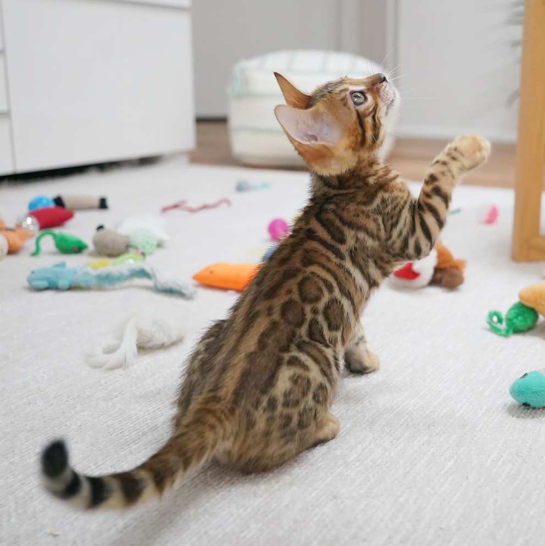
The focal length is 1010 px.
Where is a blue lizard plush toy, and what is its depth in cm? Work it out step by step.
Pixel: (102, 278)
Edges: (29, 275), (194, 290)
Size in the image = √((194 − 29)² + (290 − 275)²) = 166 px
Real size ≈ 22.9 cm
Depth = focal length × real size ÷ size in the image = 1010 × 22.9 ÷ 166 = 139.3 cm
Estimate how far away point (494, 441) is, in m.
1.025
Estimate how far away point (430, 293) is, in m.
1.386
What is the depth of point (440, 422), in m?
1.058
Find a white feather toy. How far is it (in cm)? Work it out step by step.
Pixel: (134, 341)
Edges: (87, 363), (175, 324)
Size in the image = √((175 − 87)² + (363 − 324)²) = 96 px
Real size ≈ 11.5 cm
Depth = focal length × real size ÷ size in the image = 1010 × 11.5 ÷ 96 = 121.0 cm
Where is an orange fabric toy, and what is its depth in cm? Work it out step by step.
Pixel: (227, 275)
Edges: (193, 277), (257, 271)
Size in the image = √((257 − 193)² + (277 − 271)²) = 64 px
Real size ≈ 8.9 cm
Depth = focal length × real size ÷ size in the image = 1010 × 8.9 ÷ 64 = 140.5 cm
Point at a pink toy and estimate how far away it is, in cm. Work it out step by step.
Pixel: (194, 209)
Edges: (161, 209), (231, 203)
Size in the image = √((231 − 161)² + (209 − 203)²) = 70 px
Real size ≈ 13.1 cm
Depth = focal length × real size ÷ size in the image = 1010 × 13.1 ÷ 70 = 189.0 cm
